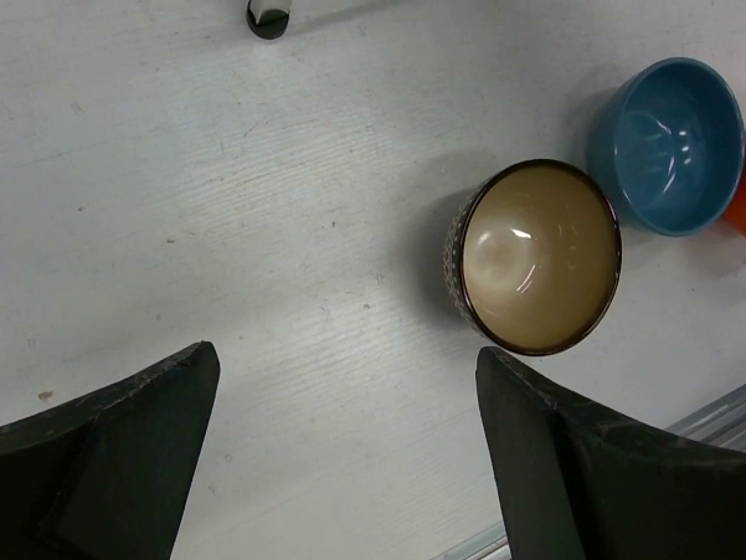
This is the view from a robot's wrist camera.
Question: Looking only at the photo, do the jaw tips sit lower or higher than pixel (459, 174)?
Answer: The jaw tips are lower in the photo.

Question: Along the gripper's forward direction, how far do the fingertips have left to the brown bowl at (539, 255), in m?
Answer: Close to 0.150 meters.

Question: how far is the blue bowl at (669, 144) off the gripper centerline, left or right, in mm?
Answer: It comes to 235 millimeters right.

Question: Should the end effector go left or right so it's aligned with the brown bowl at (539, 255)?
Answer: The brown bowl at (539, 255)? right.

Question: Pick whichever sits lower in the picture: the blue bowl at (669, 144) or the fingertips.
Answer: The fingertips are lower in the picture.

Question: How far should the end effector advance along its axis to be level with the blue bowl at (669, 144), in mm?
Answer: 241 millimeters along the approach axis.

